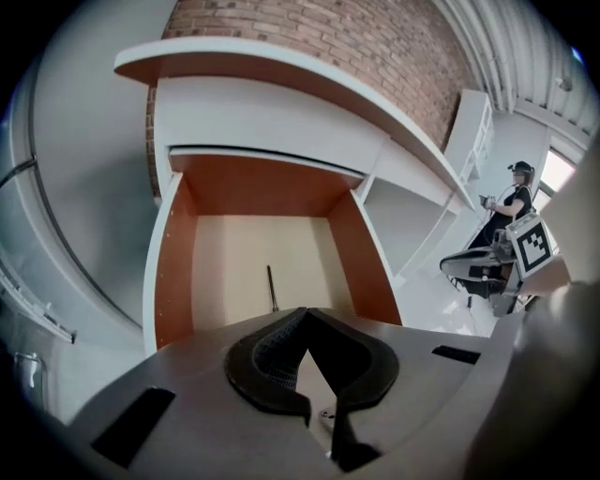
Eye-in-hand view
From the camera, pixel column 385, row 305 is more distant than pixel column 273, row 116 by 2.1 inches.
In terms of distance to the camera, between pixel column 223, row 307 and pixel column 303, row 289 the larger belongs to pixel column 303, row 289.
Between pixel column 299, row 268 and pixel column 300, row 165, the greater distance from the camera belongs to pixel column 299, row 268.
